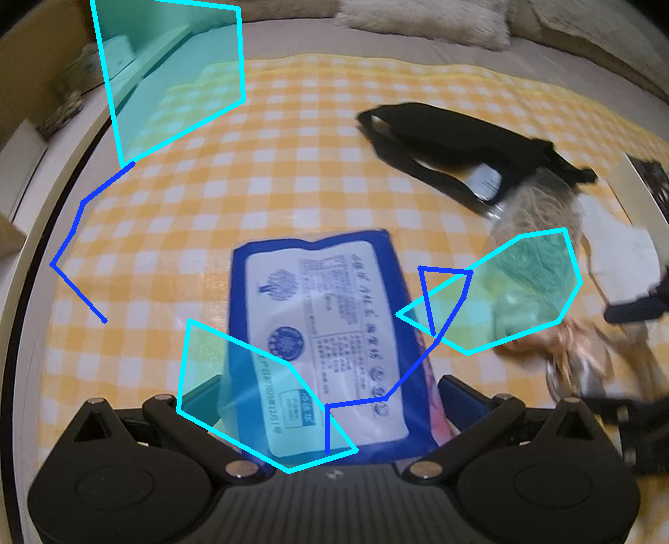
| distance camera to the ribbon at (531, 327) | 16.6 centimetres |
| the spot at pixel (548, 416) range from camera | 7.8 centimetres |
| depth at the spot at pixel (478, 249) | 22.4 centimetres |
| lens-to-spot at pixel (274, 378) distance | 12.1 centimetres |
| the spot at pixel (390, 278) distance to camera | 14.8 centimetres |
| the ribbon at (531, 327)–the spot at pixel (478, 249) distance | 8.2 centimetres |
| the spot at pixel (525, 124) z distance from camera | 29.5 centimetres |
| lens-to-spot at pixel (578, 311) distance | 19.6 centimetres |
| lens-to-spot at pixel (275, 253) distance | 15.0 centimetres |
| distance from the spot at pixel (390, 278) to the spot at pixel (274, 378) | 7.1 centimetres |
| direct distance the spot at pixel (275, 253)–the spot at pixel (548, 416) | 13.5 centimetres |
